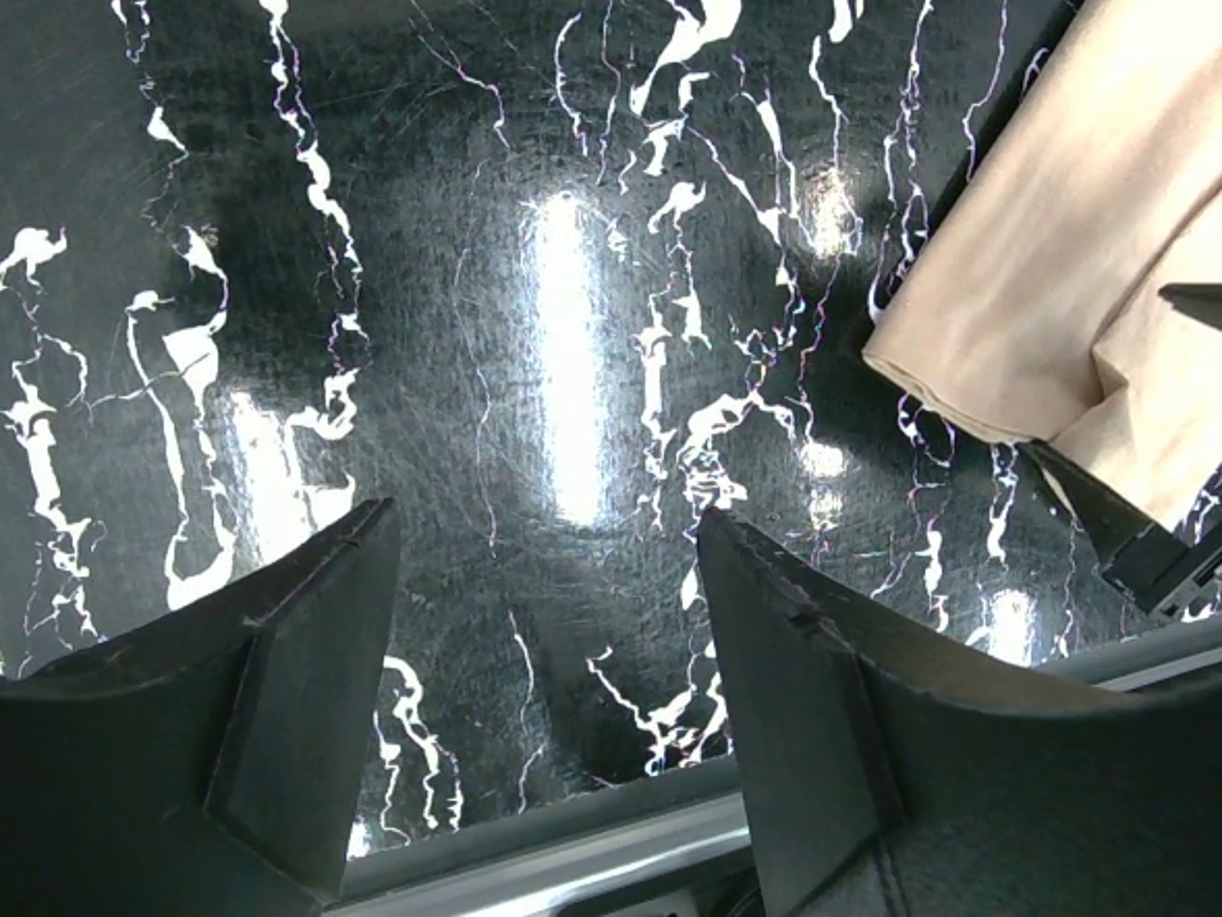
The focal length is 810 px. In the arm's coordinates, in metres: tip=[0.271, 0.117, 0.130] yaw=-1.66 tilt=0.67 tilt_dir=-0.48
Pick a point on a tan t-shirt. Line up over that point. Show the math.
Tan t-shirt: pixel (1077, 274)
Going straight down, the gripper lands at: (448, 397)
Offset right in the image ≈ 0.249 m
Offset up in the image ≈ 0.037 m
Image right, in the arm's axes = (cos(yaw), sin(yaw)) = (cos(-1.66), sin(-1.66)) = (-0.089, -0.996)
Image up, in the arm's axes = (-sin(yaw), cos(yaw)) = (0.996, -0.089)
Move = offset right * image right + offset up * image up = 0.249 * (-0.089, -0.996) + 0.037 * (0.996, -0.089) = (0.015, -0.251) m
Goal = tip + move = (0.271, 0.117) + (0.015, -0.251) = (0.286, -0.134) m
Length of the move = sqrt(0.015^2 + (-0.251)^2) = 0.251 m
Lined up to begin with (within 0.02 m)? 0.251 >= 0.02, so no
